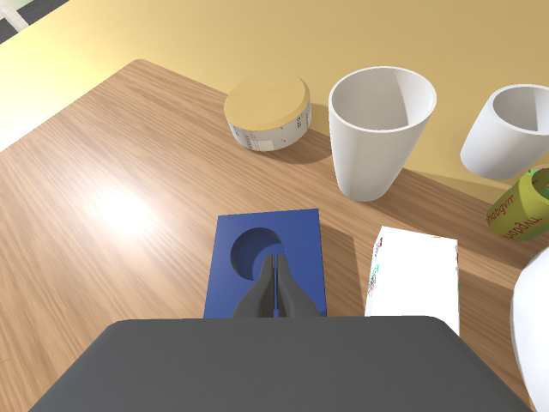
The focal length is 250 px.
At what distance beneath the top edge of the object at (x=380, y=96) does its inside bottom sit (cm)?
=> 7.7 centimeters
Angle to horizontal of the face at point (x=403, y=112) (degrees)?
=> 86°
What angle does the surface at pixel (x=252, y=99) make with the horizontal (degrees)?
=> 0°
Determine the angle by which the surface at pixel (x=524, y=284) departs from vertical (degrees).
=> 5°
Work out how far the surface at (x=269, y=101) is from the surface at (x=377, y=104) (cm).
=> 9.9 centimeters
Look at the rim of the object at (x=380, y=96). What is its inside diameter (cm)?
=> 5.5 centimeters
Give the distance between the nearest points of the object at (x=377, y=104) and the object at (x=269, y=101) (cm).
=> 4.9 centimeters
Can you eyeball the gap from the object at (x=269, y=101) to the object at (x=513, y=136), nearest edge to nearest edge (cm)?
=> 13.1 centimeters
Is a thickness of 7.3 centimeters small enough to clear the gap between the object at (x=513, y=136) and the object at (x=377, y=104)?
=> no
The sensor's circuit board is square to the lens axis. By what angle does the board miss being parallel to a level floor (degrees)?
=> 32°
